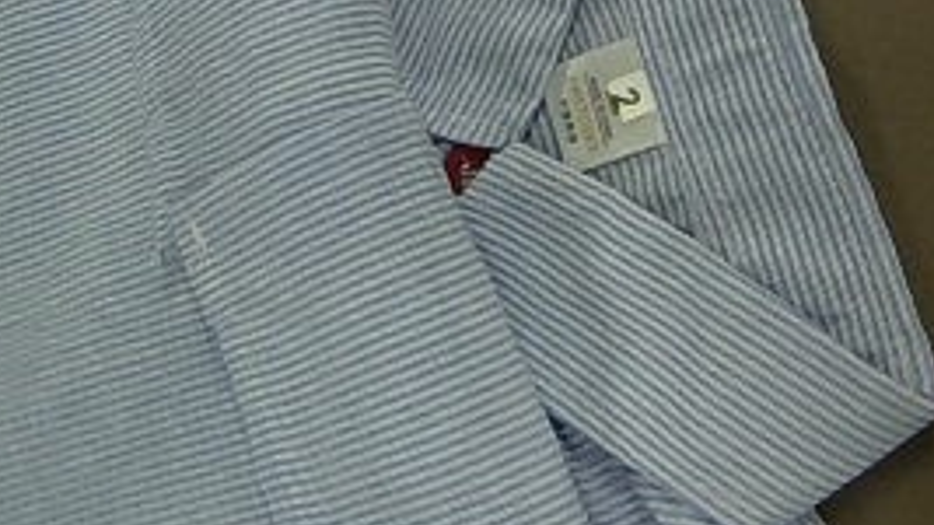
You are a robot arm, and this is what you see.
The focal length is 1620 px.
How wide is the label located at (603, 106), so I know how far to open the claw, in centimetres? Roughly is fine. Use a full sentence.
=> To grasp the label located at (603, 106), the gripper must open about 2 cm.
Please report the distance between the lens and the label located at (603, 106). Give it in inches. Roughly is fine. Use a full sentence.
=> In camera coordinates, the label located at (603, 106) has a depth of 14 in.
